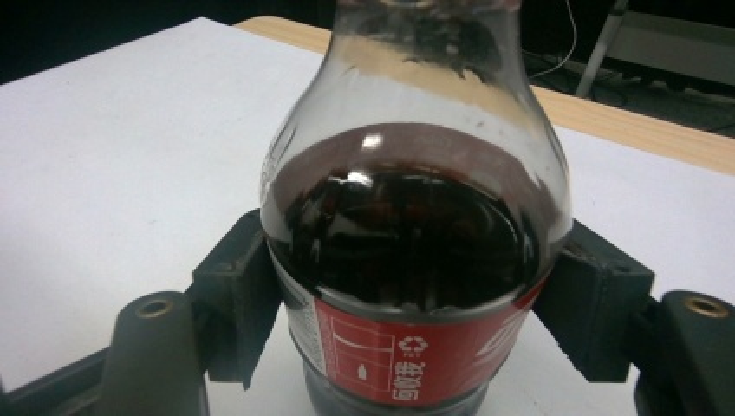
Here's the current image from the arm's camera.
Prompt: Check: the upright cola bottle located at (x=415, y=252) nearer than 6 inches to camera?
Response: yep

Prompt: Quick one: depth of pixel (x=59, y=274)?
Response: 7.2 inches

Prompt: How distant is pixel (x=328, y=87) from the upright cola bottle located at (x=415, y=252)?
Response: 1.3 inches

